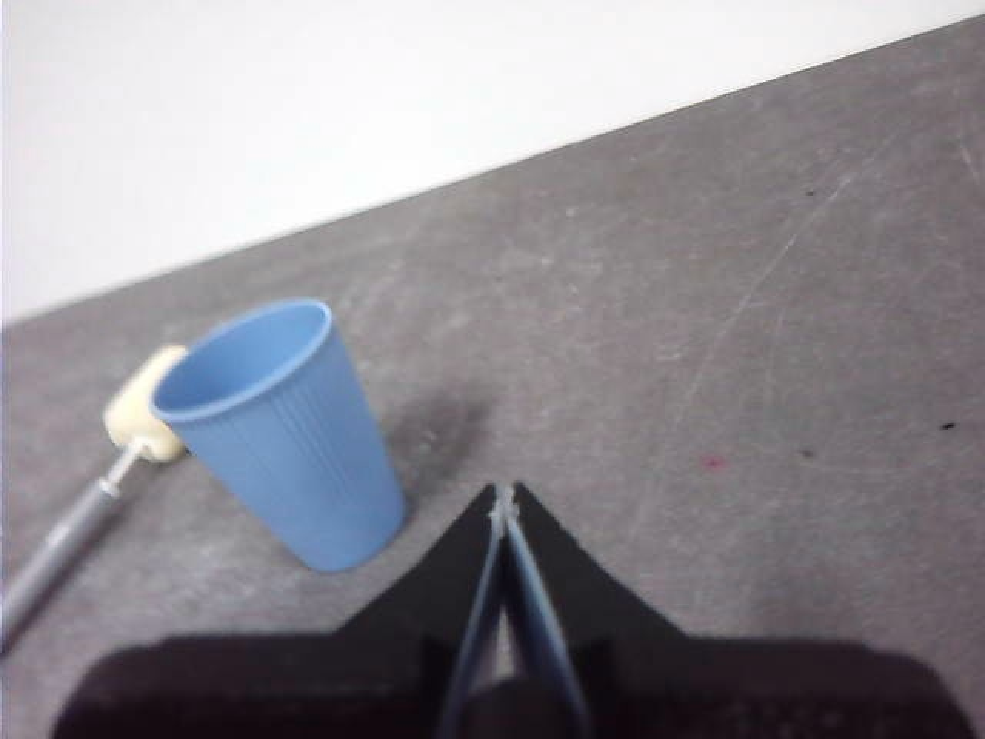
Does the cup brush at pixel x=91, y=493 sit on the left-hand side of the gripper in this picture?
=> yes
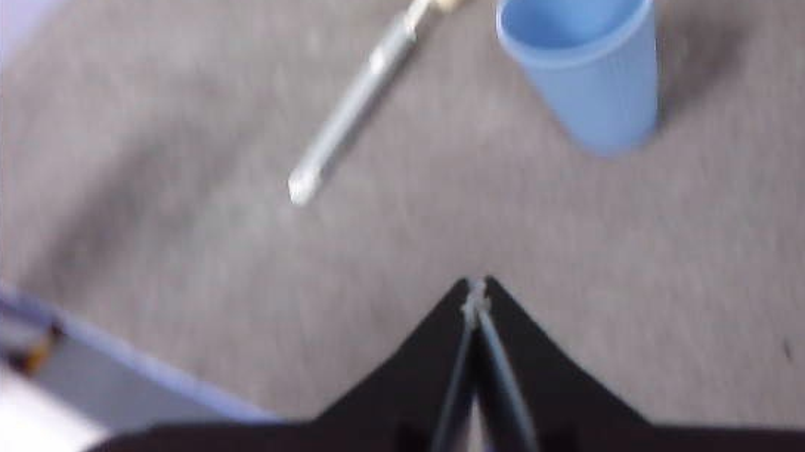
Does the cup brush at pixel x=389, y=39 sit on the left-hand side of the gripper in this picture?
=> yes
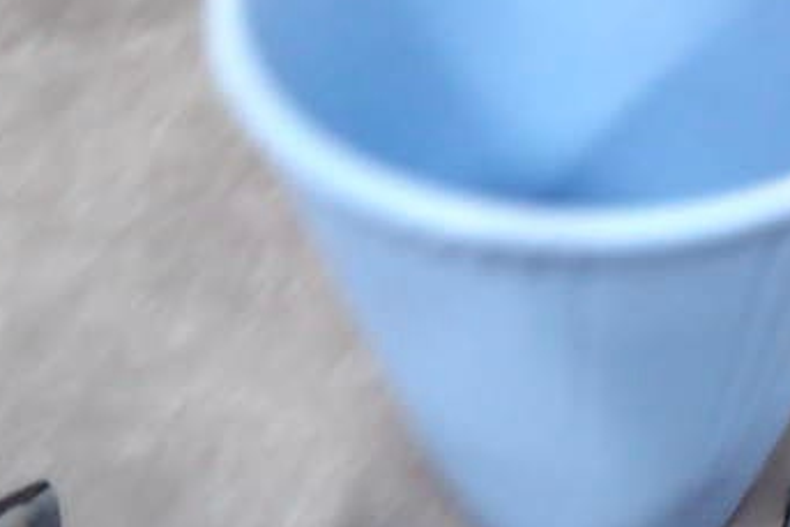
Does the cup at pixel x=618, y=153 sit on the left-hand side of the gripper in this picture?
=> no
